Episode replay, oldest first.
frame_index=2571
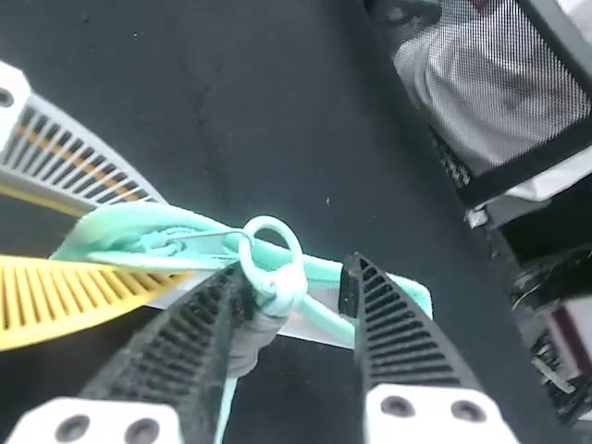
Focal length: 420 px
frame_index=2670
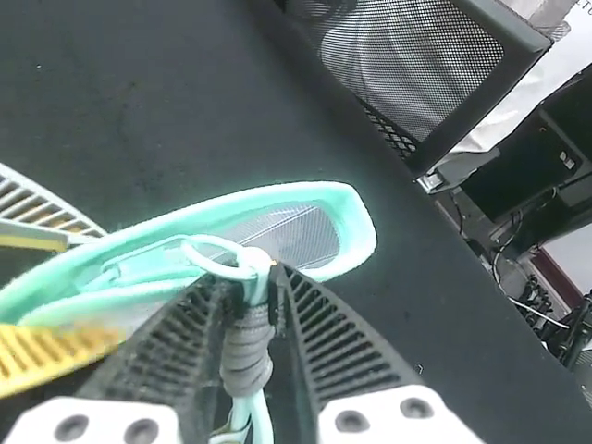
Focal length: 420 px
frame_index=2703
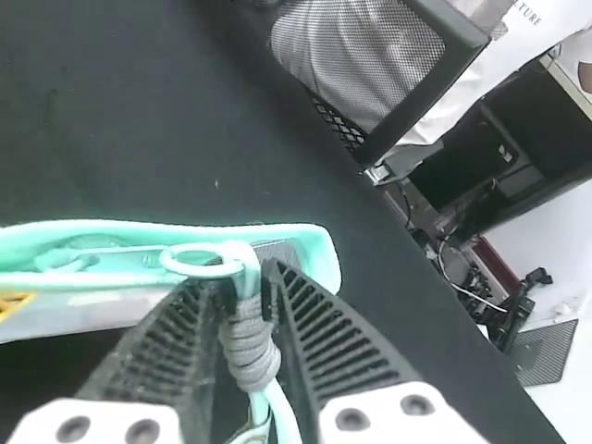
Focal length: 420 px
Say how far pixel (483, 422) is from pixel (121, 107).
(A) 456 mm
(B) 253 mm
A
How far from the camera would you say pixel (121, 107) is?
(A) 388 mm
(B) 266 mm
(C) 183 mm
A
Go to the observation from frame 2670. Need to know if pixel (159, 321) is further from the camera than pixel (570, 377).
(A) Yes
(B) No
B
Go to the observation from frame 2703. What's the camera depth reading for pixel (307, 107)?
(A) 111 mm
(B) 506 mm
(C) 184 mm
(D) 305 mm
B
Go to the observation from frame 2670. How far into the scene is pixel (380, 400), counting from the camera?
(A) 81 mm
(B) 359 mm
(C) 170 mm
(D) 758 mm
A
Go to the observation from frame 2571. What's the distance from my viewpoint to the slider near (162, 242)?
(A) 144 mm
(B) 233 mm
A
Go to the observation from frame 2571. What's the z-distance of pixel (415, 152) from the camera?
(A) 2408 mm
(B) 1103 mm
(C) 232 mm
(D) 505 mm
D
